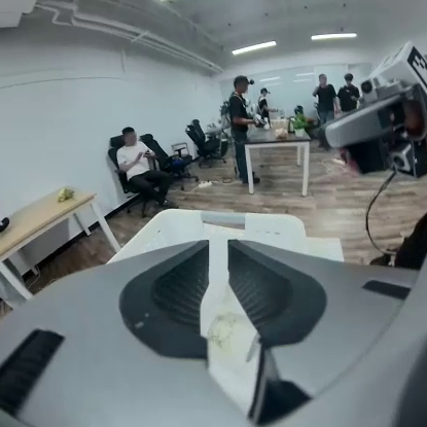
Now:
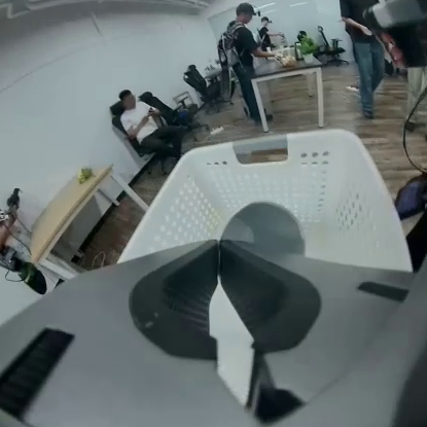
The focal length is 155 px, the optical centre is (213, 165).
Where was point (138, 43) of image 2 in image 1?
[153, 88]
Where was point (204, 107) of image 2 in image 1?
[198, 160]
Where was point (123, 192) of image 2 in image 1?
[97, 224]
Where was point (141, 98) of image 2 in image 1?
[142, 138]
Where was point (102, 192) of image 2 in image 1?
[76, 217]
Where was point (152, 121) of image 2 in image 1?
[146, 163]
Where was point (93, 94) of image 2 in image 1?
[99, 121]
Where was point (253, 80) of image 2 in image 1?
[246, 145]
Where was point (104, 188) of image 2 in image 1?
[80, 214]
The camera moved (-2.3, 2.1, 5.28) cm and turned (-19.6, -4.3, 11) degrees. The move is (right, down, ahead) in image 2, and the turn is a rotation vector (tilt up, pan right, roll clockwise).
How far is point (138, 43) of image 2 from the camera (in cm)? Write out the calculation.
Match in image 1: (153, 88)
Lens distortion: too large to triangulate
Estimated depth ≈ 224.8 cm
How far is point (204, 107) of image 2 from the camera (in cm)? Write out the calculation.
Match in image 1: (198, 160)
Lens distortion: small
Corrected for the turn = (198, 160) rotated by (19.6, 4.3, -11) degrees = (203, 107)
Parallax in x = 203 - 204 = -1 px, too small to triangulate
Estimated depth ≈ 385.8 cm
